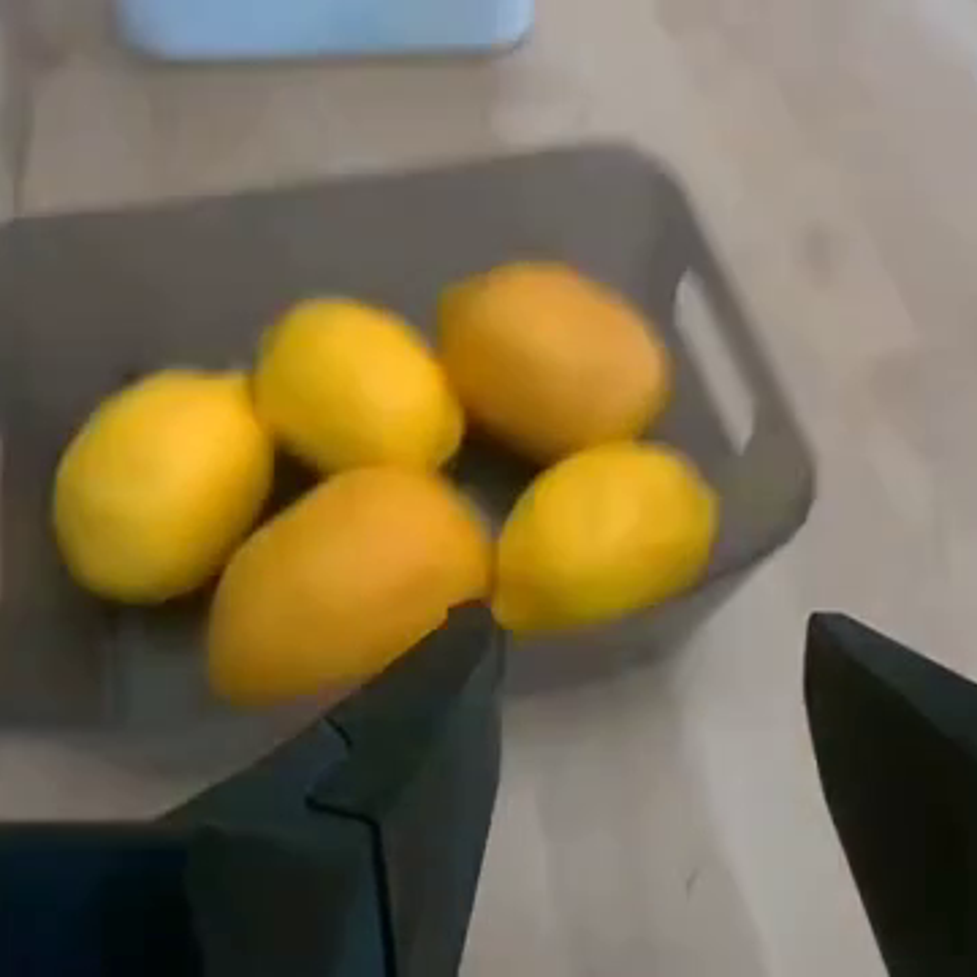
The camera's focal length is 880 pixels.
I'm aiming for the yellow lemon at (351, 392): left or right from here? left
What's the distance to the yellow lemon at (351, 392) from the camera position? A rough figure will do. Spell it out. ten inches
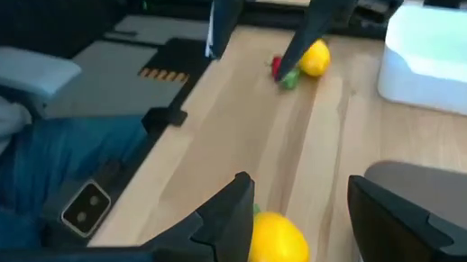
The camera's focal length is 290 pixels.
I'm aiming for the yellow lemon at (315, 61): left or right from here? right
What's the distance to the yellow lemon at (315, 61) from the camera position? A rough figure will do. Spell it out. seventeen inches
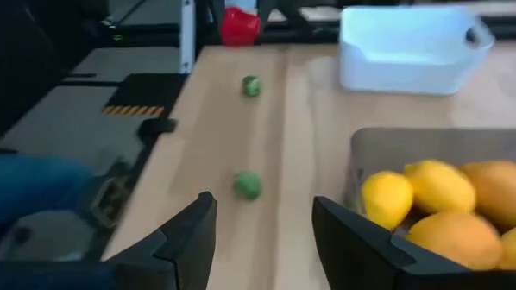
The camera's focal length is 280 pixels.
I'm aiming for the yellow lemon at (442, 185): left or right from here? right
What's the distance to the yellow lemon at (442, 185) from the camera position? A rough figure will do. Spell it out. ten inches
